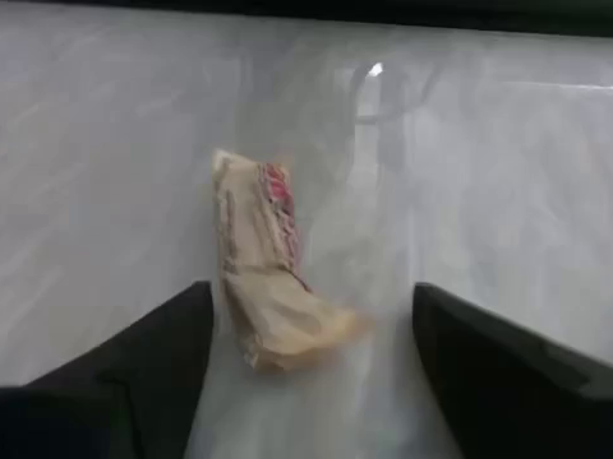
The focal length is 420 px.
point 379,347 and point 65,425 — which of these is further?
point 379,347

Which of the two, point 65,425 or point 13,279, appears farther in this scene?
point 13,279

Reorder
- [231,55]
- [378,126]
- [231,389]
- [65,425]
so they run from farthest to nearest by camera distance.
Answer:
[231,55] > [378,126] > [231,389] > [65,425]

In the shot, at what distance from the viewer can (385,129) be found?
174mm

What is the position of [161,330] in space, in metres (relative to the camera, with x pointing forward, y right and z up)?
(0.074, -0.027, -0.019)

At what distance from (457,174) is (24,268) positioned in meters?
0.150

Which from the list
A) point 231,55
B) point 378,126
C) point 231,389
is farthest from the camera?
point 231,55

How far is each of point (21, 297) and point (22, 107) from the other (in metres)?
0.098

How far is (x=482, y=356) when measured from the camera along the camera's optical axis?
78mm

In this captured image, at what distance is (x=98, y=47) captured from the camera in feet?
0.657

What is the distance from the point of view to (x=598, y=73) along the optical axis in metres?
0.215

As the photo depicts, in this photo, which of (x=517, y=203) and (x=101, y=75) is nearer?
(x=517, y=203)

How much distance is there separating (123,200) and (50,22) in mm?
150

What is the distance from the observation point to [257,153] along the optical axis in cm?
15.8

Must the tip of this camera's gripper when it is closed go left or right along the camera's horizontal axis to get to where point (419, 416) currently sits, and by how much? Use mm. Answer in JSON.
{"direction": "right", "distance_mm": 25}

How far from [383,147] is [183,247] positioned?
0.289 feet

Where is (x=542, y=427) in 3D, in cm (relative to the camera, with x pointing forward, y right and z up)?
(6.4, 3.5, -2.9)

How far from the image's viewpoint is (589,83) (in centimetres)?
20.9

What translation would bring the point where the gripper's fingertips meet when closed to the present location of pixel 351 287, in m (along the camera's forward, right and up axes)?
(0.014, 0.011, 0.002)

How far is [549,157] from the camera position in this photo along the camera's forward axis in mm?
170

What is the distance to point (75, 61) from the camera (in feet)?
0.624

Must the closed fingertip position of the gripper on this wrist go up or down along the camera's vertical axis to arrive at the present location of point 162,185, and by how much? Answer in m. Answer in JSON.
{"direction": "up", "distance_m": 0.034}

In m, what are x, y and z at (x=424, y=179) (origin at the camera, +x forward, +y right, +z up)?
(0.156, 0.043, 0.019)

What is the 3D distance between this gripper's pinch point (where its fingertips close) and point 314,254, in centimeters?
2.3

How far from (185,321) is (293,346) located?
26 millimetres

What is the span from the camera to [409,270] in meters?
0.129

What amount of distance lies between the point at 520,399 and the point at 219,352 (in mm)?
69
